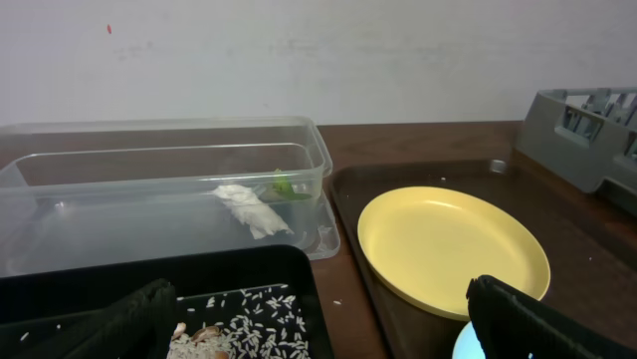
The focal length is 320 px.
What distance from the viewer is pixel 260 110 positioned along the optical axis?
58.4 cm

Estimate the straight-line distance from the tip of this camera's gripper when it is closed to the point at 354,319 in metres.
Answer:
0.196

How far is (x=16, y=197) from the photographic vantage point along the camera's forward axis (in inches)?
9.29

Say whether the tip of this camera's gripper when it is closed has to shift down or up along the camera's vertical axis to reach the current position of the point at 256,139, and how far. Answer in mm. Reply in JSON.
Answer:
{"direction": "up", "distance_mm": 81}

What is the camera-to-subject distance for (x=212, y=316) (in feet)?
0.863

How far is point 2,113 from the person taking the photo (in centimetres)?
51.1

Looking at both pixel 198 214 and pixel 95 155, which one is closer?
pixel 198 214

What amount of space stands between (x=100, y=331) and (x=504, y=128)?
2.423 ft

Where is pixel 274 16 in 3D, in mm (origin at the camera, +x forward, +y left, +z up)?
(511, 75, 259)

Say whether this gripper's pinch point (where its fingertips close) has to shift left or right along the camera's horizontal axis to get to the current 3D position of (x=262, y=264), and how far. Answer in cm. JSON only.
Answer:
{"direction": "left", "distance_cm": 5.0}

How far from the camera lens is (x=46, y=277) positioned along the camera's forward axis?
0.788ft

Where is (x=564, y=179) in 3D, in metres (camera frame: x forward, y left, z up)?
(0.486, -0.370, 0.000)

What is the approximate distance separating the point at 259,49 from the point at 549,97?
473mm

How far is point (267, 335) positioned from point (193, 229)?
0.115 m

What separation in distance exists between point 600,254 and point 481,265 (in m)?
0.145

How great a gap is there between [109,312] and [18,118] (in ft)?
2.111

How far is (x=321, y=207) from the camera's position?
15.15 inches

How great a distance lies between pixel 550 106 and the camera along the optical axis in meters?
0.502

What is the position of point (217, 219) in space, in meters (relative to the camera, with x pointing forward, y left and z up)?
(0.290, 0.093, -0.036)

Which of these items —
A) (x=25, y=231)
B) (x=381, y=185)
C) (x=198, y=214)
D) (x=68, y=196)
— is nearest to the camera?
(x=68, y=196)

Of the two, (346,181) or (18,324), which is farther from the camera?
(346,181)

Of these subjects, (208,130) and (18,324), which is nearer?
(18,324)

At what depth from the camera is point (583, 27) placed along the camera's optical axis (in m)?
0.612

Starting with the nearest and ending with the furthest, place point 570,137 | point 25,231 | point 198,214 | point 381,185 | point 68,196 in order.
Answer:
1. point 68,196
2. point 198,214
3. point 25,231
4. point 381,185
5. point 570,137

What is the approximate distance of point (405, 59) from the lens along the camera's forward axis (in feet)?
1.915

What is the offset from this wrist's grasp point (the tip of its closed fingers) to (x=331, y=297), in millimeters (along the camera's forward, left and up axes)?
(194, -11, -71)

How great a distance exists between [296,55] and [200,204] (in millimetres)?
359
